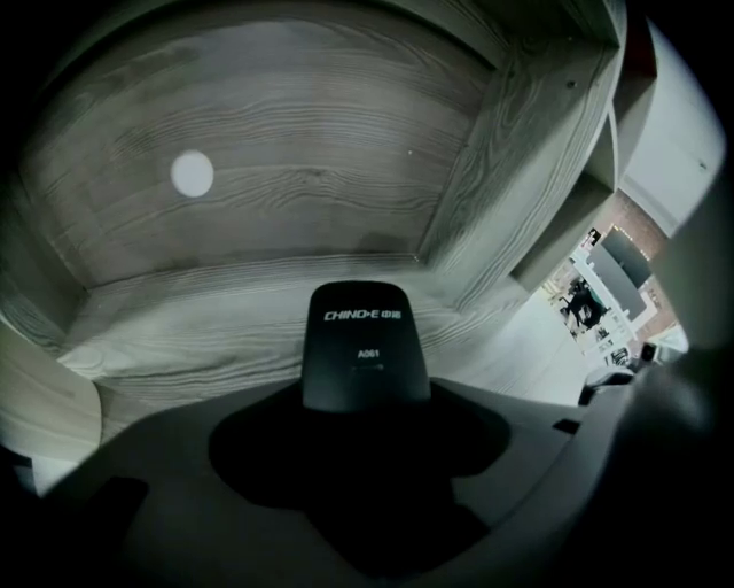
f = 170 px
Set the gripper width for the black telephone: how wide is it? Give it in inches. Just the number. Answer: 2.5
